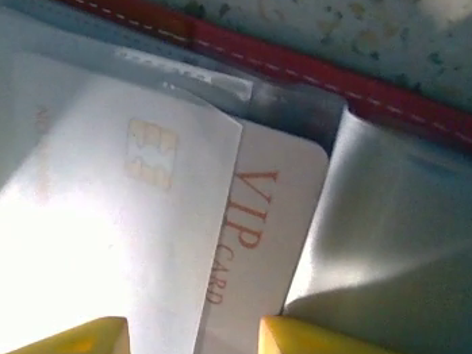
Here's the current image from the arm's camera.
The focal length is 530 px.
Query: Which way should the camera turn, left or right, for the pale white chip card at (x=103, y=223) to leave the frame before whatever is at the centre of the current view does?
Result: Right
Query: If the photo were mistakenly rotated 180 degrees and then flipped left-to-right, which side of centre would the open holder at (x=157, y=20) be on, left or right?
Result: Left
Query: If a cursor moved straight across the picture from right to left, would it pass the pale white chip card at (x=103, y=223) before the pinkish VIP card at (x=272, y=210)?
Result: No
